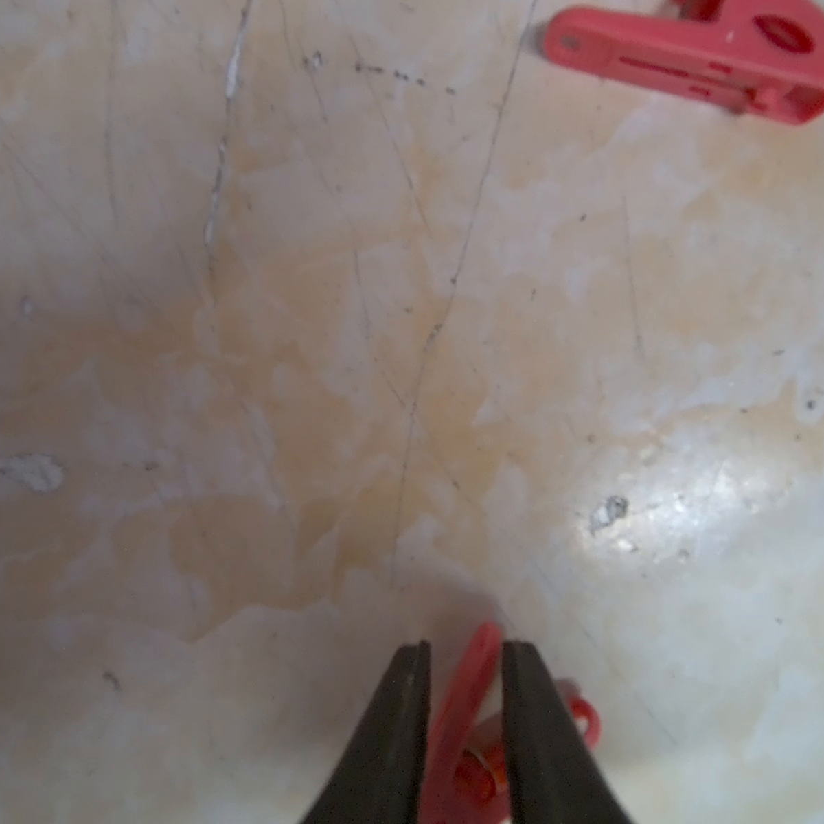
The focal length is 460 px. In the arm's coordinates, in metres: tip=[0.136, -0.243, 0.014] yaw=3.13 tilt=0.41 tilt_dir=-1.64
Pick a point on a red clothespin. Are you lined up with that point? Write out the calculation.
Red clothespin: pixel (467, 685)
Going straight down, the gripper lands at: (460, 655)
Offset right in the image ≈ 0.002 m
Offset up in the image ≈ -0.006 m
Image right, in the arm's axes = (cos(yaw), sin(yaw)) = (cos(3.13), sin(3.13)) = (-1.000, 0.012)
Image up, in the arm's axes = (-sin(yaw), cos(yaw)) = (-0.012, -1.000)
Move = offset right * image right + offset up * image up = 0.002 * (-1.000, 0.012) + (-0.006) * (-0.012, -1.000) = (-0.002, 0.006) m
Target = tip + move = (0.136, -0.243) + (-0.002, 0.006) = (0.134, -0.237) m
Distance to move = sqrt((-0.002)^2 + 0.006^2) = 0.006 m
Lined up (within 0.02 m)? 0.006 < 0.02, so yes
